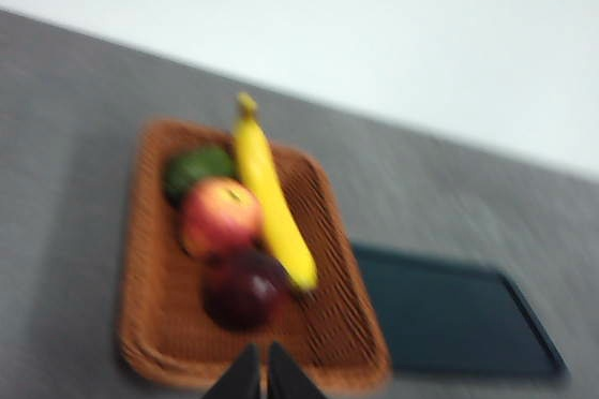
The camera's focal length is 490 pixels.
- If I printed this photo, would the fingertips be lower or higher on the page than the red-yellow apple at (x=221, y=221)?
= lower
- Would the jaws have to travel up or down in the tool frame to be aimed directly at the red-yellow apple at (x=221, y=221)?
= down
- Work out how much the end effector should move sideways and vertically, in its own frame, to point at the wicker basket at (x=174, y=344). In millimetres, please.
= 69 left and 131 down
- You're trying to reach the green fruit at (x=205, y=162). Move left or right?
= left
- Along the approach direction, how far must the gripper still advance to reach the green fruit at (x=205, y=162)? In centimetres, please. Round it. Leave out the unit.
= 35
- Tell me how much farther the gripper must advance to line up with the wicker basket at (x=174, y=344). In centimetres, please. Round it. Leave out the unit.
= 21
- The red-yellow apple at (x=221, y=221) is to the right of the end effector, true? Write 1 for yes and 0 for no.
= 0
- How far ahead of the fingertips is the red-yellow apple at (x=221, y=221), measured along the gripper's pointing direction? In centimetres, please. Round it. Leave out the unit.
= 27
